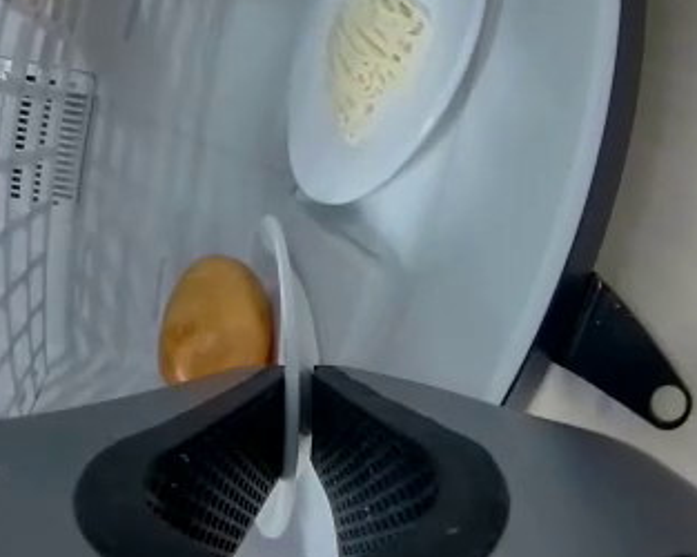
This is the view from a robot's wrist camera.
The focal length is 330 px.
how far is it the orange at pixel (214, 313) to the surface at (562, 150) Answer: Around 139 mm, point to point.
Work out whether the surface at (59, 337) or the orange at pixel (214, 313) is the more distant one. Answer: It's the surface at (59, 337).
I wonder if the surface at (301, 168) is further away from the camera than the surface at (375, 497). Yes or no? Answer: Yes.
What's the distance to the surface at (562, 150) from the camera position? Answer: Roughly 76 mm.
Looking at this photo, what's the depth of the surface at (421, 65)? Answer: About 97 mm from the camera.
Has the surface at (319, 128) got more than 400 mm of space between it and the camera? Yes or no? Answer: No.
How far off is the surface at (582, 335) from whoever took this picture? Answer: The camera is 97 mm from the surface at (582, 335).
